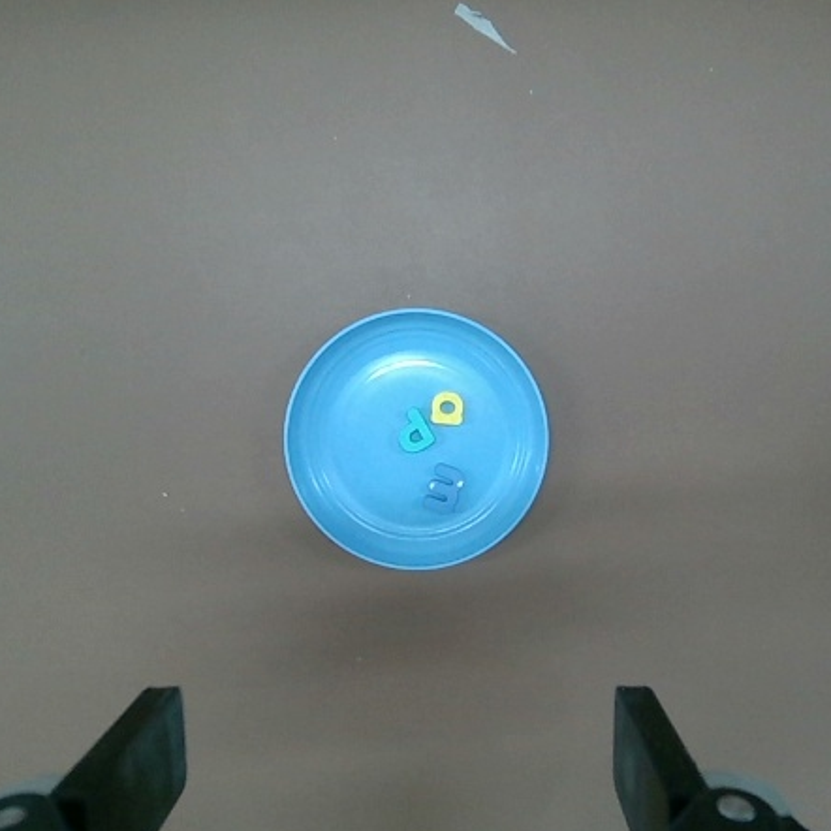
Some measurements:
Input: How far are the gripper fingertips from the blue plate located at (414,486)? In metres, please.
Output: That's about 0.404 m.
